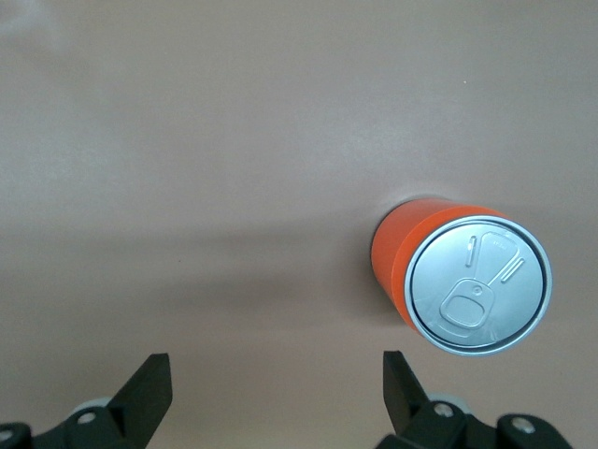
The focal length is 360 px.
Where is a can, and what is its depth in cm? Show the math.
Location: (463, 273)
Endpoints: (419, 332), (500, 213)
Size in pixels = sqrt((500 - 419)^2 + (332 - 213)^2) = 144 px
True size ≈ 16.2 cm
Distance from the camera = focal length * true size / size in pixels = 360 * 16.2 / 144 = 40.5 cm
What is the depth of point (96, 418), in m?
0.104
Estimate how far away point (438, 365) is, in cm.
63.1
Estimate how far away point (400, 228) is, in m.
0.487
